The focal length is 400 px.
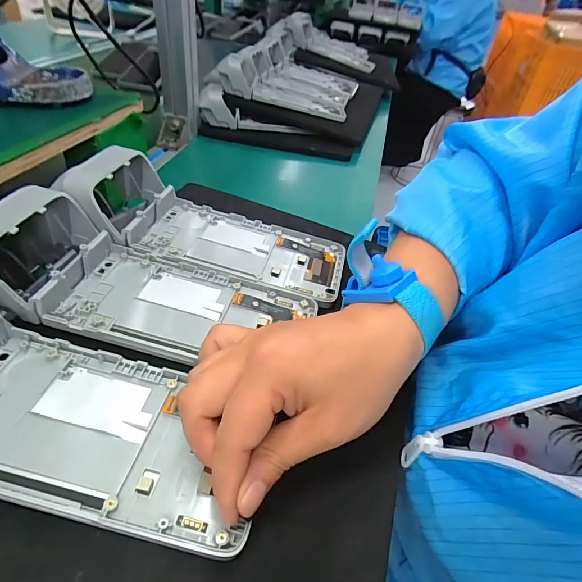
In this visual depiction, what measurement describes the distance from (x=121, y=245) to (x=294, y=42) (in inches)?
37.19

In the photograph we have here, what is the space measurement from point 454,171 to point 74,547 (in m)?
0.29

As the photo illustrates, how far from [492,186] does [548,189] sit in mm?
33

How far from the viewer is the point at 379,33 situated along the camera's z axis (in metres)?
1.48

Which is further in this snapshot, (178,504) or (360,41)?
(360,41)

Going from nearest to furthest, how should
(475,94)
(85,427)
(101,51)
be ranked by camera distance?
(85,427) → (101,51) → (475,94)

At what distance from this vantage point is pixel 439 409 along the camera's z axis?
210mm

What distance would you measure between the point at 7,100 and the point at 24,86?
22mm

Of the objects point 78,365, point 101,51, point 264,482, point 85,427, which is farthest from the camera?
point 101,51

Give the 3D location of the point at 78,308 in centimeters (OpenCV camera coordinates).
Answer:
(-13.3, 1.1, 24.7)

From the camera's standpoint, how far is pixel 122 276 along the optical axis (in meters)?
0.28

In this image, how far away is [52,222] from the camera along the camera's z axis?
0.949 ft

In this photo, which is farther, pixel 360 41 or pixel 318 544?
pixel 360 41

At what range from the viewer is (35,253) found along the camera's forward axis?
0.31m

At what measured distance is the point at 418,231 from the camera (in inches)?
9.14

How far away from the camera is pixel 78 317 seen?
0.24 meters

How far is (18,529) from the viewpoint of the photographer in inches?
6.40

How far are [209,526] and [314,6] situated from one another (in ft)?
7.52

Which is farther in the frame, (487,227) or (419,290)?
(487,227)

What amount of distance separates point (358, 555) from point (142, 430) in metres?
0.12

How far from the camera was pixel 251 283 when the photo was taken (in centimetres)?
29.3

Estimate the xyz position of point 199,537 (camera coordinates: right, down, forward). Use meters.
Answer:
(-0.039, 0.105, 0.170)

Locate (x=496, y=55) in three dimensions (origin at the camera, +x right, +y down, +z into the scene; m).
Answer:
(1.128, -1.292, 2.176)
